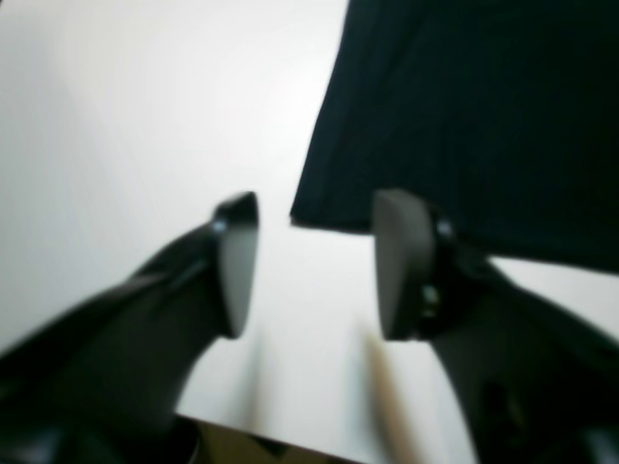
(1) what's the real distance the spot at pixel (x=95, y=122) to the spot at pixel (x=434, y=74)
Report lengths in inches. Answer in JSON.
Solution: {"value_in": 8.0}
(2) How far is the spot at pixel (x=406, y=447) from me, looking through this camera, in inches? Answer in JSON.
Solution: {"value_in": 5.5}
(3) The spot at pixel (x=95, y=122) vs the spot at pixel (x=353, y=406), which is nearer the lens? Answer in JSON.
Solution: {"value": "spot at pixel (x=353, y=406)"}
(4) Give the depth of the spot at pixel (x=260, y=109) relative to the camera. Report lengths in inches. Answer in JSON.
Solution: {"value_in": 8.0}
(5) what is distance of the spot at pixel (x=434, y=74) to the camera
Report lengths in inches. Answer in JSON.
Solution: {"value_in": 7.5}
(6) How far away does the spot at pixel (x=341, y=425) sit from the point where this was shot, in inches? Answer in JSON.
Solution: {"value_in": 5.8}
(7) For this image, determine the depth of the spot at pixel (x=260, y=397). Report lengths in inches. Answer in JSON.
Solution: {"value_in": 6.2}
